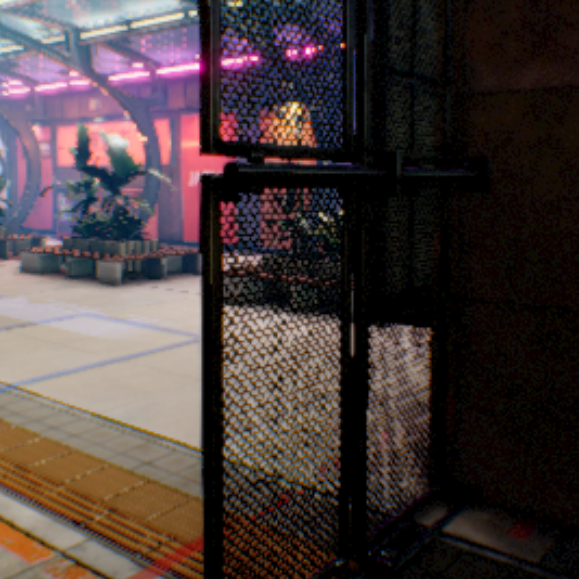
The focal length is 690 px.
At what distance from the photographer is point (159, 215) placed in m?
25.0

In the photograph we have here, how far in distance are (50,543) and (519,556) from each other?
307 centimetres

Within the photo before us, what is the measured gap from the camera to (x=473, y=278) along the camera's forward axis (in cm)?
507

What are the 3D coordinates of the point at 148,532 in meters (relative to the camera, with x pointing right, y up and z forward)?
(-0.96, -1.63, 4.88)

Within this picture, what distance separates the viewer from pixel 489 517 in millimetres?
5057

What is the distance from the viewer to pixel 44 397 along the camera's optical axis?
7.85 m

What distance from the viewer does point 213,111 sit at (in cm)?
308

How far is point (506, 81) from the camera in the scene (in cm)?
472

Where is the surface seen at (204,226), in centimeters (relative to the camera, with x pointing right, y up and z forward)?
(-39, 30, 317)

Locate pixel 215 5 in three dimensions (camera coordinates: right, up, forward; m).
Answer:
(-0.33, 1.28, 3.02)

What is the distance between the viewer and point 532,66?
4598 mm

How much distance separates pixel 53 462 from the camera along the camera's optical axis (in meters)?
6.08

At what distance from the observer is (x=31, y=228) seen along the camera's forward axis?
30062 millimetres
